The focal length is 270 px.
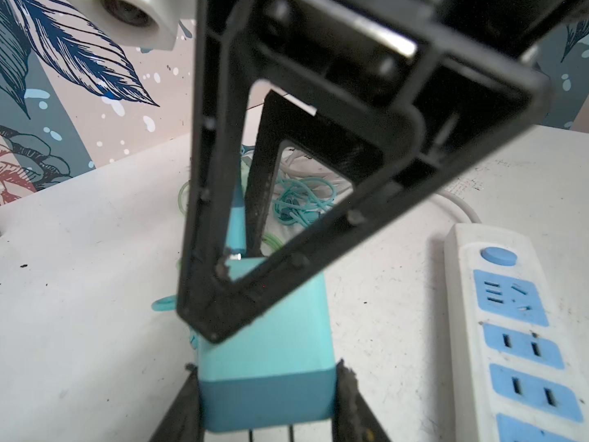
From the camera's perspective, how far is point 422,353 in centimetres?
18.9

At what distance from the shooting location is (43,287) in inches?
8.95

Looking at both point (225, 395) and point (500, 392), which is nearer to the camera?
point (225, 395)

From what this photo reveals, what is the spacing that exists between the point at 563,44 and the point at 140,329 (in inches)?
26.44

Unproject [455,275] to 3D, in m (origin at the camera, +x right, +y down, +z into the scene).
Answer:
(0.114, 0.037, 0.212)

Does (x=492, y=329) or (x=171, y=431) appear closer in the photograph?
(x=171, y=431)

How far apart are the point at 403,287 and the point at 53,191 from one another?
45.0cm

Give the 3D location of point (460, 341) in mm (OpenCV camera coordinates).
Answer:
(98, 67, 176)

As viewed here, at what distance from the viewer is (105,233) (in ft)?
0.928

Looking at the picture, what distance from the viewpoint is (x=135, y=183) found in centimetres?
36.3

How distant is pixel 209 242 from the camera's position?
64 mm

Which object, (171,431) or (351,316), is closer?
(171,431)

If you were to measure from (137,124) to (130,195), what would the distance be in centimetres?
19.4

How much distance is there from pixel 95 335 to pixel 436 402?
0.234m

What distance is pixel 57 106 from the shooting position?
376 mm

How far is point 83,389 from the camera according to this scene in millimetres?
165

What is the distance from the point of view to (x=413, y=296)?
223 mm
